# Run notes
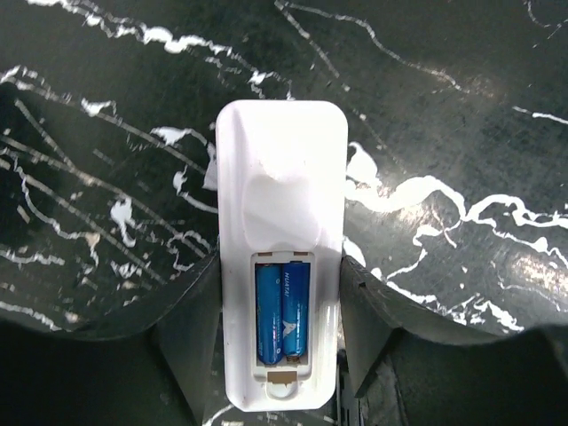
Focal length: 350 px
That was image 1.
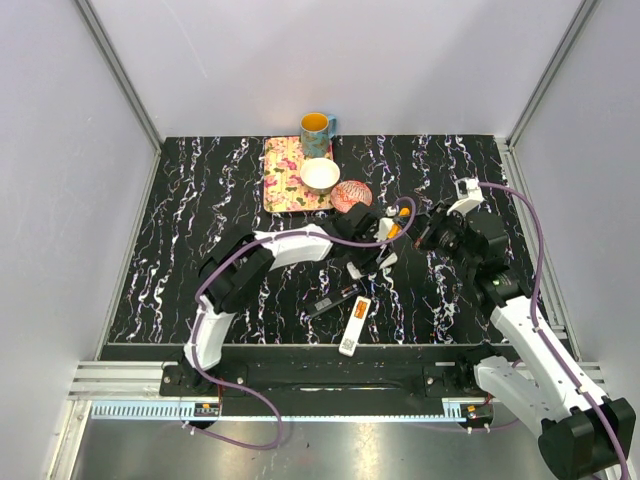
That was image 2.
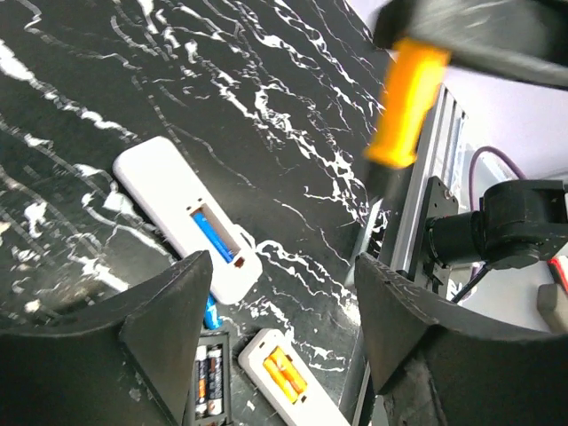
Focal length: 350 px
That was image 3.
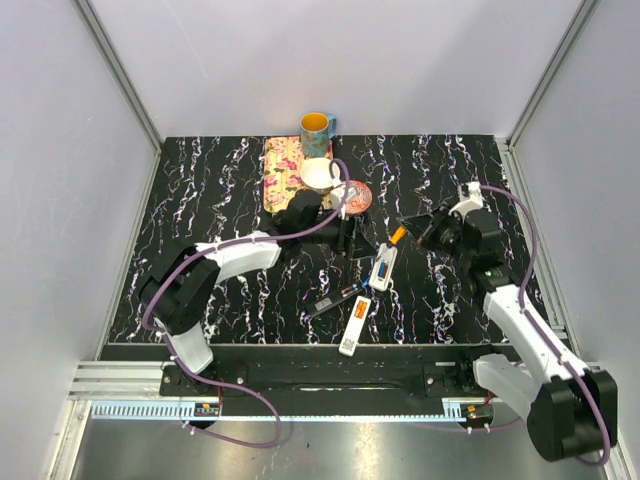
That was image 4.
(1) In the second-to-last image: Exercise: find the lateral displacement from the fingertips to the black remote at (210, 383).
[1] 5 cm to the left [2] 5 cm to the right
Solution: 1
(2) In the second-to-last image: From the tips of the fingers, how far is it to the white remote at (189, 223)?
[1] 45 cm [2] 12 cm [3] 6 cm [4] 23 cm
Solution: 2
